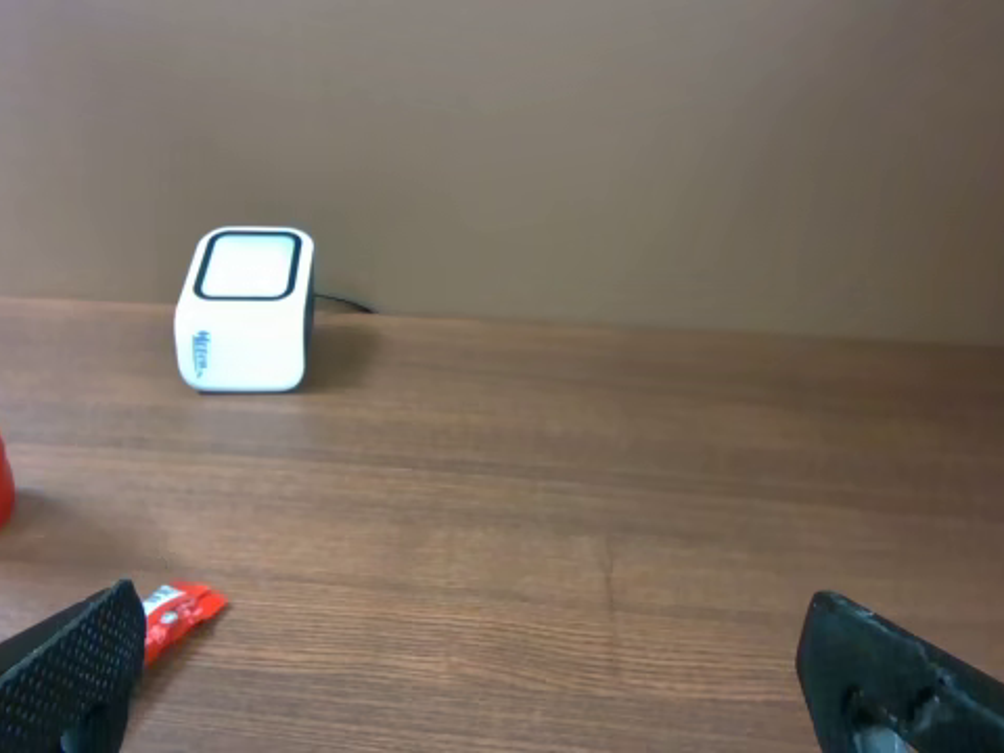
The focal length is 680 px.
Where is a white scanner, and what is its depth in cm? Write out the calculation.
Location: (243, 306)
Edges: (179, 307), (310, 311)
Apparent span = √((310 - 179)² + (311 - 307)²) = 131 px
Physical span ≈ 9.2 cm
Distance from the camera = focal length × physical span / apparent span = 680 × 9.2 / 131 = 47.8 cm
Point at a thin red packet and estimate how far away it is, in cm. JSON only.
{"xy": [183, 605], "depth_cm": 30.5}
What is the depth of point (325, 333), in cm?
58.6
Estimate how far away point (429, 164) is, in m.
0.571
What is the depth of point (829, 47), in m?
0.518
